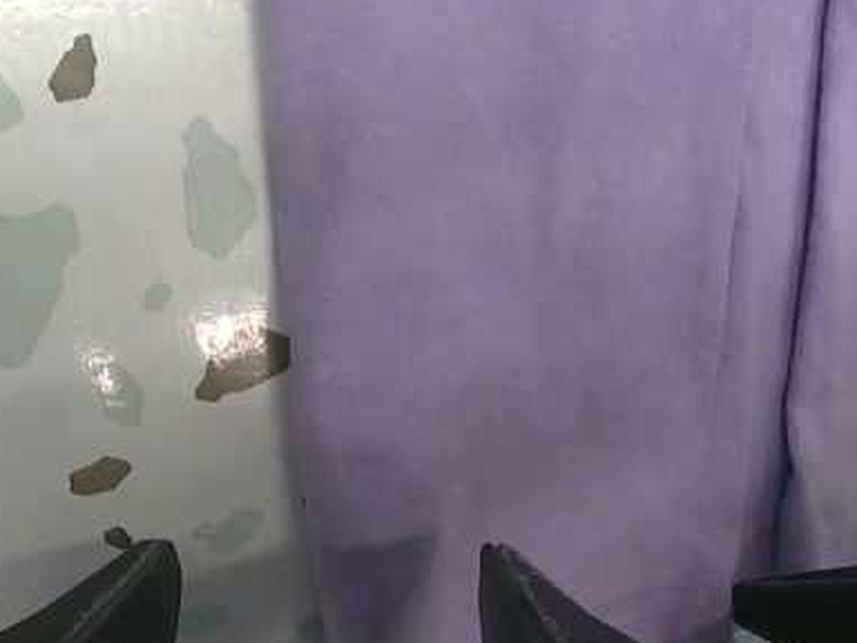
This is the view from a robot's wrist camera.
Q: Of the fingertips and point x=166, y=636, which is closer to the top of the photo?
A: The fingertips.
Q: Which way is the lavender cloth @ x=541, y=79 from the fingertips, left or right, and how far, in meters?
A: Right 0.041 meters.
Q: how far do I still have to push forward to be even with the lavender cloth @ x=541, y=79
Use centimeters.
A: 7.8 centimeters.
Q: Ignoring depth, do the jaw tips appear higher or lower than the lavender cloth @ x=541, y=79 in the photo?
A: Lower.
